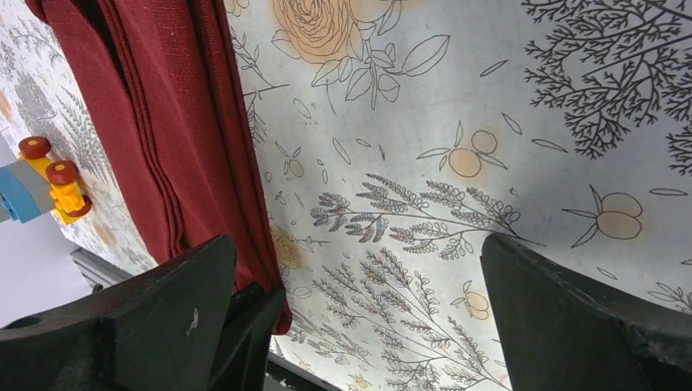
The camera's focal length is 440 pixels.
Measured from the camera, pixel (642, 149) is 104 millimetres away.
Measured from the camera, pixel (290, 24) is 163 millimetres away.
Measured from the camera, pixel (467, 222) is 152 millimetres away.
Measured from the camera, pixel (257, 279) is 263 millimetres away.
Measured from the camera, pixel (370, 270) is 205 millimetres away.
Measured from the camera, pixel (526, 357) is 109 millimetres away.
